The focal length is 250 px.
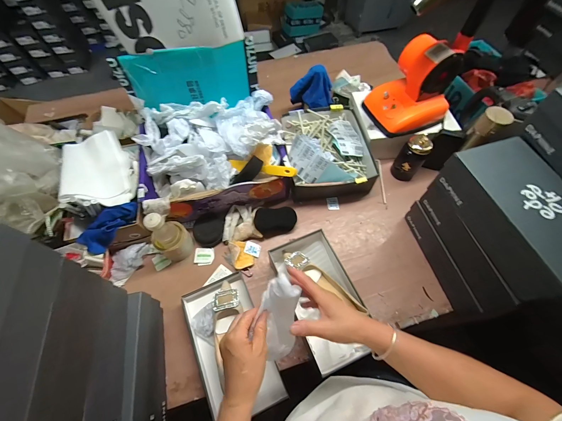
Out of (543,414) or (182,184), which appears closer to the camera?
(543,414)

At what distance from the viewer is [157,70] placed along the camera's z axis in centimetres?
64.5

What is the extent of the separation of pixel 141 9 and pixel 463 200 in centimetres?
80.0

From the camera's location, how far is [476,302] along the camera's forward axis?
0.56 metres

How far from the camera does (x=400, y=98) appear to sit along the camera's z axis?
745 mm

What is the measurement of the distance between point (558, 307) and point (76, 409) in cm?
103.6

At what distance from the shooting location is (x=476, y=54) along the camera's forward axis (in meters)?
0.91

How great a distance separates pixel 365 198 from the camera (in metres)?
0.82

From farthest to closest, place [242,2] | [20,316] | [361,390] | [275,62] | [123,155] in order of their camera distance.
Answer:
[242,2] > [275,62] > [123,155] > [361,390] > [20,316]

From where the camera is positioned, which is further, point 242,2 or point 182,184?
point 242,2

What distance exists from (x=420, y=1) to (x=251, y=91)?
44.7 cm

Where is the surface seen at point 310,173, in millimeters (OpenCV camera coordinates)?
(90, -113, 776)

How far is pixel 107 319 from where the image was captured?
0.41 meters

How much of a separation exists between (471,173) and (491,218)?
0.308 feet

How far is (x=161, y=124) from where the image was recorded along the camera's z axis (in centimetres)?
73.3

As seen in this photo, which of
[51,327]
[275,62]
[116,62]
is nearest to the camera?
[51,327]

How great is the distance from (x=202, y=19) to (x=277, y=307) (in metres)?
0.65

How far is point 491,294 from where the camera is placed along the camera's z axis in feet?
1.72

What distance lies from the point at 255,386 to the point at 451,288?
1.778 ft

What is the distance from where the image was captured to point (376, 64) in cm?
111.2

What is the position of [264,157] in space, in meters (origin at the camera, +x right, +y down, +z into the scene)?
(-0.047, -0.147, 0.701)

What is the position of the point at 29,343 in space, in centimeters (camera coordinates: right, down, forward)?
(-27.5, 14.6, 27.5)

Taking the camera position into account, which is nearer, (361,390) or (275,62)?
(361,390)
